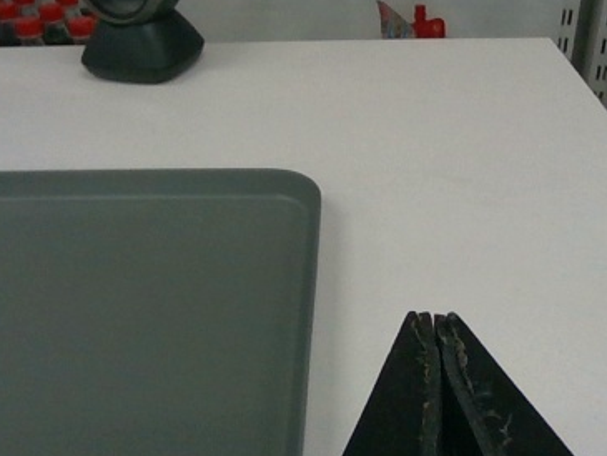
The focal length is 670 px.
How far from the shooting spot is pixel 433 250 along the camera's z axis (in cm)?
38.9

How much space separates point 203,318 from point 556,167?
0.273 m

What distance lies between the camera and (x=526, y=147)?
486mm

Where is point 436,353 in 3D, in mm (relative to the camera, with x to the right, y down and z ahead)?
(18, 16, 88)

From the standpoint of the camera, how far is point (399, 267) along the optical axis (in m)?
0.377

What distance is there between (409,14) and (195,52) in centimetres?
57.5

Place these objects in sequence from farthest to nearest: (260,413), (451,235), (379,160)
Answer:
(379,160), (451,235), (260,413)

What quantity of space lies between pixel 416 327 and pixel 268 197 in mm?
340

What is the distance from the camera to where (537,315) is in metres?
0.339

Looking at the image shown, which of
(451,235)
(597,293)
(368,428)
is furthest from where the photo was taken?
(451,235)

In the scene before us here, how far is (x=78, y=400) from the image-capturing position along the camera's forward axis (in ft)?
1.027

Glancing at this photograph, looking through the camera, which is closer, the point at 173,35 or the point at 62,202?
the point at 62,202

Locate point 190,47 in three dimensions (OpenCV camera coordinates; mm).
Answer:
(-105, -170, 624)

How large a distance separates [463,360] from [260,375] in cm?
23.7

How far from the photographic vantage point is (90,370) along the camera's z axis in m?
0.326

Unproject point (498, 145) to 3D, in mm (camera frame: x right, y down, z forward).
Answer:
(148, -63, 491)

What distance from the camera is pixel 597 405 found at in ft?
0.954

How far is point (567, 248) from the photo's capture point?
15.04 inches

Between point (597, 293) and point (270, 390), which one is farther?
point (597, 293)

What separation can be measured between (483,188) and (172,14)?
34.2 centimetres

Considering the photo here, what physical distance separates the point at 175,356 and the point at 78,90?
36.0 cm

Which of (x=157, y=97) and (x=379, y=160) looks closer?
(x=379, y=160)

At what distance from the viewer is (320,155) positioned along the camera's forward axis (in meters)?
0.487
